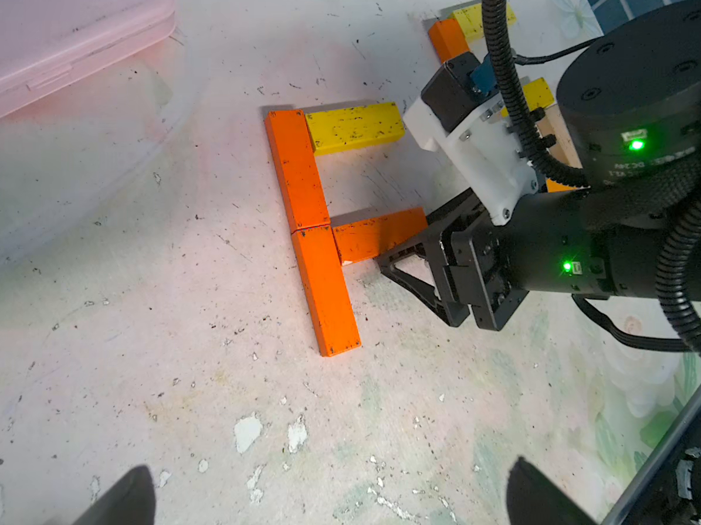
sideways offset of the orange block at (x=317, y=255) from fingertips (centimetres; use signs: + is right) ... -0.9
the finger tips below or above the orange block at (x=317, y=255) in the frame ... below
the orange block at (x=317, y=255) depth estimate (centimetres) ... 29.1
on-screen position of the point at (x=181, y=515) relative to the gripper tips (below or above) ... below
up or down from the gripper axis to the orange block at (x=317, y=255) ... down
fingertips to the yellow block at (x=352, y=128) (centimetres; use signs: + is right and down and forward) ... [+1.9, -2.3, +26.8]
